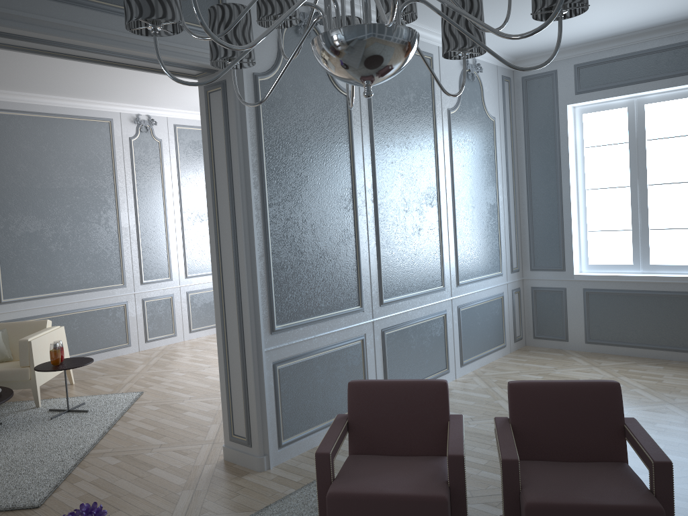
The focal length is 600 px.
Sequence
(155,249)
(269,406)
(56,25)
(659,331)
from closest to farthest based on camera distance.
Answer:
1. (56,25)
2. (269,406)
3. (659,331)
4. (155,249)

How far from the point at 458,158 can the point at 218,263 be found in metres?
2.41

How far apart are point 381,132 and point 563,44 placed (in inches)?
85.8

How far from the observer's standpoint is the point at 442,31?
160 centimetres

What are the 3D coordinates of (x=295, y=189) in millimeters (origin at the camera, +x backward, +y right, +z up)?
(-3486, -281, 342)

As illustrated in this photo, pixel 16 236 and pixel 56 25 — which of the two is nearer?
pixel 56 25

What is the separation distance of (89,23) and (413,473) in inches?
91.0

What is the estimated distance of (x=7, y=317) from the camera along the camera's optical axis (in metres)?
5.66

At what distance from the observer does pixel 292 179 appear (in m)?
3.46

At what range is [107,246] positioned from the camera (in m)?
6.42

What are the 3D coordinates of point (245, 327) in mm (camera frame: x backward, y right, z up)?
(-3263, -539, -438)

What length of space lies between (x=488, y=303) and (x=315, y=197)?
7.68 ft

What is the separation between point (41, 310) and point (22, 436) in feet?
6.93

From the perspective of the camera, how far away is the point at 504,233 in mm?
5510

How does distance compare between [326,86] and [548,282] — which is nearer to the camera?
[326,86]

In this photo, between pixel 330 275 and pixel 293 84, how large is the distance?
117 cm

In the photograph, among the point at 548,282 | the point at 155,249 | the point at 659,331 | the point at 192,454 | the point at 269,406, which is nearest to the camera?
the point at 269,406

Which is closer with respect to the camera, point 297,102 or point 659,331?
point 297,102

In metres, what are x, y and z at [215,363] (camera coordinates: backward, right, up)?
(-5.90, -1.28, -1.15)

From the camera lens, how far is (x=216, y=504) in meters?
2.93

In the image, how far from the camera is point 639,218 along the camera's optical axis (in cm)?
523

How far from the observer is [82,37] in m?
2.55

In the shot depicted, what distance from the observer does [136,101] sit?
21.0 ft
